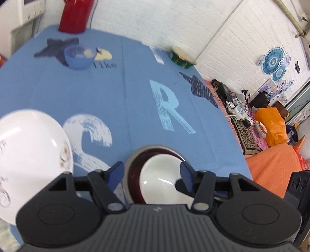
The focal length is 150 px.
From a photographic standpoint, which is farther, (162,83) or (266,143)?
(266,143)

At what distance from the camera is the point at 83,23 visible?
18.75 inches

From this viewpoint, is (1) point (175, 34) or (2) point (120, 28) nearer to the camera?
(2) point (120, 28)

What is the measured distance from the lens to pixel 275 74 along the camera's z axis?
103.0 centimetres

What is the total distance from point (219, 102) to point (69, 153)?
92.2 cm

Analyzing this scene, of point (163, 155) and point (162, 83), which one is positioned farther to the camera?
point (162, 83)

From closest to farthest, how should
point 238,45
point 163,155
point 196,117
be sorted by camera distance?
1. point 163,155
2. point 196,117
3. point 238,45

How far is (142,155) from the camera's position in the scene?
0.246 m

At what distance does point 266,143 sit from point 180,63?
0.983 meters

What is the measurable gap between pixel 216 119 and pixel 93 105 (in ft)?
1.498

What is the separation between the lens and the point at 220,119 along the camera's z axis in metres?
0.571

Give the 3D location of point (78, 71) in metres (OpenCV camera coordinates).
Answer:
(-0.219, -0.156, 0.357)

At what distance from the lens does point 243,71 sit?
994 mm

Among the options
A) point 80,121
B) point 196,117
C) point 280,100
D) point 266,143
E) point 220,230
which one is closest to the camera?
point 220,230

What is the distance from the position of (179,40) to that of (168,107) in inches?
21.59

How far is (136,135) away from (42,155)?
203 millimetres

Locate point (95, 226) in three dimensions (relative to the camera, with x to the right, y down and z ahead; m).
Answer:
(-0.023, 0.039, 0.044)

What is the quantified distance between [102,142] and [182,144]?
203mm

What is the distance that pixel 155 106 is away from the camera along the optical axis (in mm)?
416

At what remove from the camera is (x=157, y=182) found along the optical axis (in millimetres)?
262

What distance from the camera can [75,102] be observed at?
296 mm

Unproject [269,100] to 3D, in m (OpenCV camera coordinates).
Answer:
(1.243, -0.286, 1.219)

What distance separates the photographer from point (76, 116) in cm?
27.8
